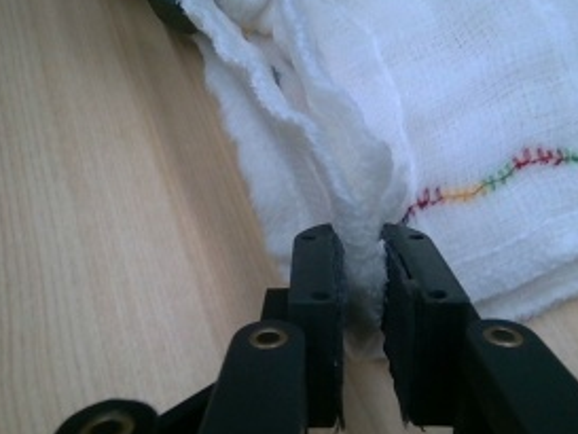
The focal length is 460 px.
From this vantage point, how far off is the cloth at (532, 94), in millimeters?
about 112 mm
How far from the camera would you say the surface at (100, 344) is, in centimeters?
about 12.2 cm
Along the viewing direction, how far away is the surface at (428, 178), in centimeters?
about 11.6 cm
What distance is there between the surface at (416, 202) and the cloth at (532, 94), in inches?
about 1.6 in
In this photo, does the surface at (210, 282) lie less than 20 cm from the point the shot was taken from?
yes
